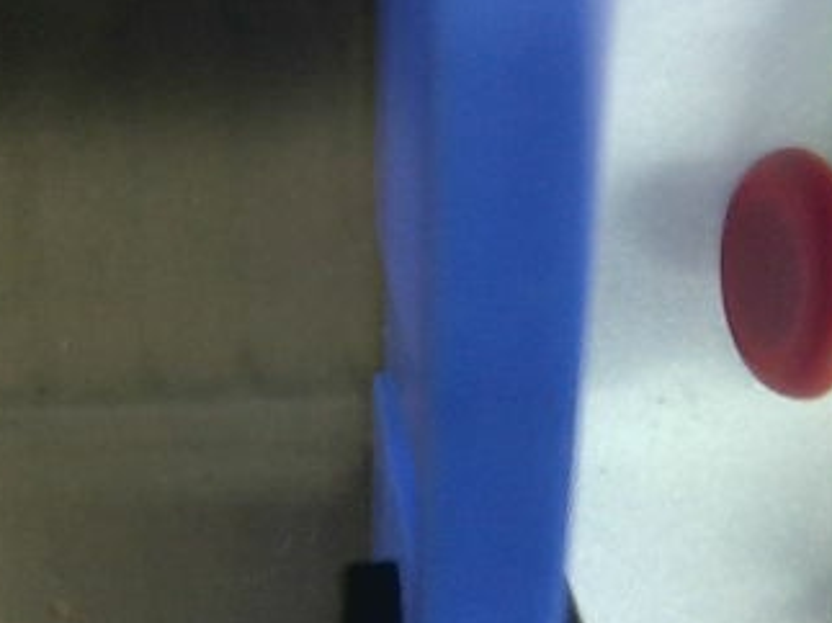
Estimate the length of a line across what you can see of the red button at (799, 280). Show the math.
Actual size ≈ 3.8 cm
Edge pixels: (799, 150), (799, 395)
Apparent size = 395 - 150 = 245 px
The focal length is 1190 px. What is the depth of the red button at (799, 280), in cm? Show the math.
Depth = focal length × actual size / apparent size = 1190 × 3.8 / 245 = 18.5 cm
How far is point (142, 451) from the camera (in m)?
0.246
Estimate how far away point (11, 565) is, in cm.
25.4
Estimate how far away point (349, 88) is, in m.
0.223
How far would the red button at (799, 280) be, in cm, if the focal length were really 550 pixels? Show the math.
Depth = focal length × actual size / apparent size = 550 × 3.8 / 245 = 8.5 cm
